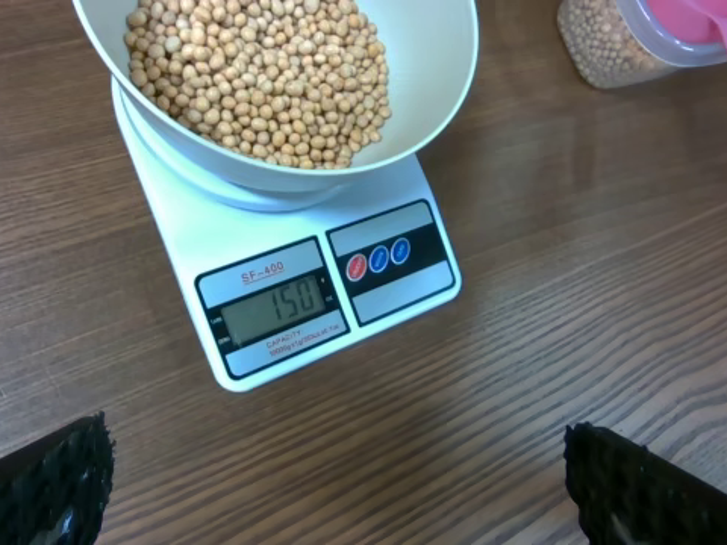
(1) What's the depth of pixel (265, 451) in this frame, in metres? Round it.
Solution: That's 0.25 metres.
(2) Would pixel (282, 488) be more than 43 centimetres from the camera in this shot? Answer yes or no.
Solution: No
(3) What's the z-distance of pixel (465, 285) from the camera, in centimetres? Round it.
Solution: 32 centimetres.
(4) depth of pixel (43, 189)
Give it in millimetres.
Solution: That's 243 millimetres.
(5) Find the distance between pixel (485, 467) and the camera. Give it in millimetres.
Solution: Roughly 295 millimetres from the viewpoint.
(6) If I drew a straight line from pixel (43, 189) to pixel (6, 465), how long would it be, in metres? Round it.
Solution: I get 0.22 metres.
